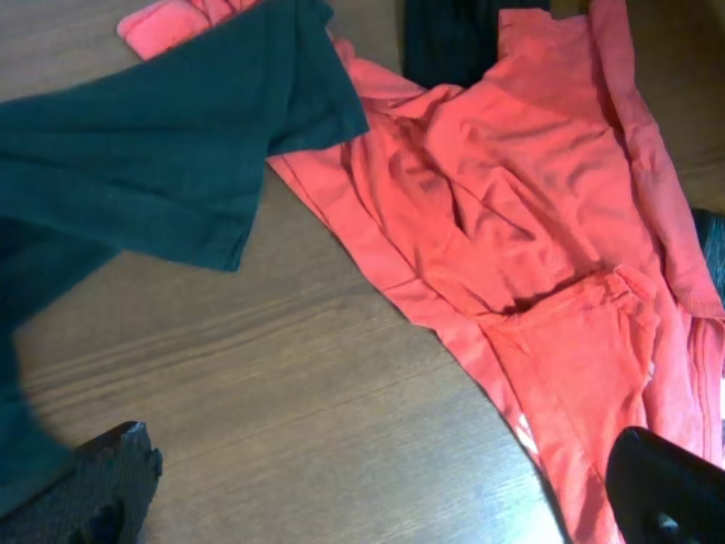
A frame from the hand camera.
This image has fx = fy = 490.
Report the distance the dark cloth at pixel 91,171 lies ahead of the fingertips along the gripper's heading.
=> 32.2 centimetres.
what sideways move puts the gripper in line with the dark cloth at pixel 91,171?
=> Left: 23.9 centimetres.
